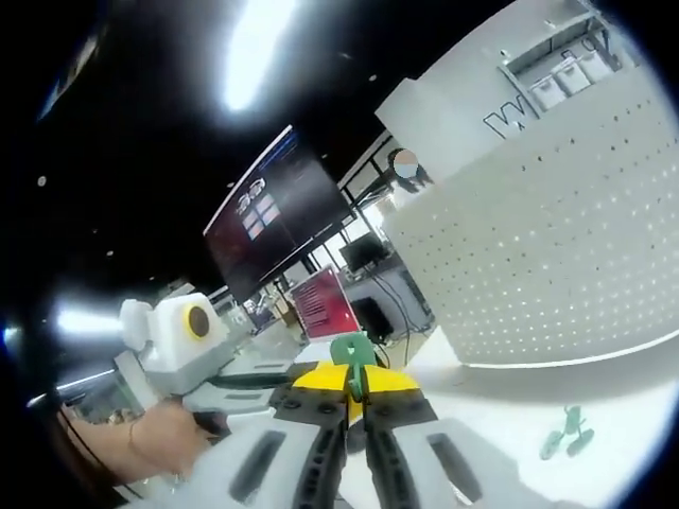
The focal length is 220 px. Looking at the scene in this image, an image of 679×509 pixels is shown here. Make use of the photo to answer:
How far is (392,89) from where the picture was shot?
2.246 meters

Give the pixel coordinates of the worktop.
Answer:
[593,399]

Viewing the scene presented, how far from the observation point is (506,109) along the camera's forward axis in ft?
5.185

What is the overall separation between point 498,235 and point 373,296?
2496mm

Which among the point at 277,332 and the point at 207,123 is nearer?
the point at 207,123

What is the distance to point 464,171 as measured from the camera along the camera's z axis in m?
0.249

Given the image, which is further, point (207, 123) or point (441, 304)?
point (207, 123)

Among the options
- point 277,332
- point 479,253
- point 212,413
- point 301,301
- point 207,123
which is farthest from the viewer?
point 277,332

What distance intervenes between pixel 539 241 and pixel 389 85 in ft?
9.543

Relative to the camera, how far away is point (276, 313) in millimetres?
4557

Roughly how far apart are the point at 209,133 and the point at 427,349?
2.379 metres

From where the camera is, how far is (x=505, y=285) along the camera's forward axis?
27.5cm

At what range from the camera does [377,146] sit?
3616 millimetres

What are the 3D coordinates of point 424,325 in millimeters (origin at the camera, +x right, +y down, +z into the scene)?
(858, 769, 2509)

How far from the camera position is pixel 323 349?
0.757 metres

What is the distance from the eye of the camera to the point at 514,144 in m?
0.182

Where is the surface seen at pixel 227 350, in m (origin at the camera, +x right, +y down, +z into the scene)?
(-0.102, 0.073, 0.151)

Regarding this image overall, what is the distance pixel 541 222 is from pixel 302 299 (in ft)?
2.645
